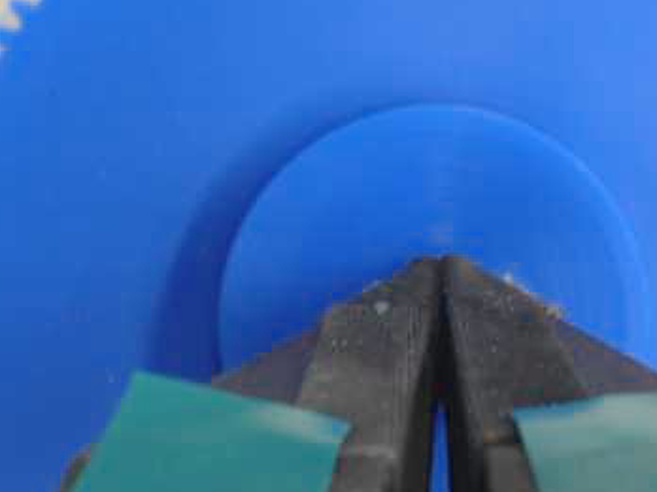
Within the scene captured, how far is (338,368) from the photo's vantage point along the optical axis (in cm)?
10.7

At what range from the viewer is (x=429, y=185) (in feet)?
0.526

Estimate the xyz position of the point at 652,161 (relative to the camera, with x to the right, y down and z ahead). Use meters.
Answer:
(0.044, -0.012, 0.161)

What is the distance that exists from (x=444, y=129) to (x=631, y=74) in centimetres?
2.6

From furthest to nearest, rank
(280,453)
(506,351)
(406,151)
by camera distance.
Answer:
1. (406,151)
2. (506,351)
3. (280,453)

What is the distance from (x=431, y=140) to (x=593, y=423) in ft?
0.259

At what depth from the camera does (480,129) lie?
16.0 cm

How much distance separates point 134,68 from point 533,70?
0.053 m

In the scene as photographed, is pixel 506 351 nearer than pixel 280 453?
No

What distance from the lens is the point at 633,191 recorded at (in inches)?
6.33

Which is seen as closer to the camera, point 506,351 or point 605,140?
point 506,351

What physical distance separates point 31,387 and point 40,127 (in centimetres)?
3.5

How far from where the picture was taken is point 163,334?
0.163 metres

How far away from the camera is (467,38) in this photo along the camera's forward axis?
0.160m

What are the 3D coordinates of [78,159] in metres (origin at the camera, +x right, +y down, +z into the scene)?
(-0.033, -0.012, 0.162)

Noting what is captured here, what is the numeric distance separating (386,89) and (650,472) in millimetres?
91

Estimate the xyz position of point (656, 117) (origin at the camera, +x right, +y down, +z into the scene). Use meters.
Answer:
(0.044, -0.017, 0.160)

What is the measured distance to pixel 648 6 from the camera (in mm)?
160

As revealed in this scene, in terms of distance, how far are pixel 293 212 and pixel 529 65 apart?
37 millimetres

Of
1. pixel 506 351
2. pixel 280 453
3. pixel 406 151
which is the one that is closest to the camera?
pixel 280 453

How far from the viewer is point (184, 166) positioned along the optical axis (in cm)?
16.2

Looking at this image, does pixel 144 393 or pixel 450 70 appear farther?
pixel 450 70

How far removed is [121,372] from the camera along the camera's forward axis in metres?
0.163
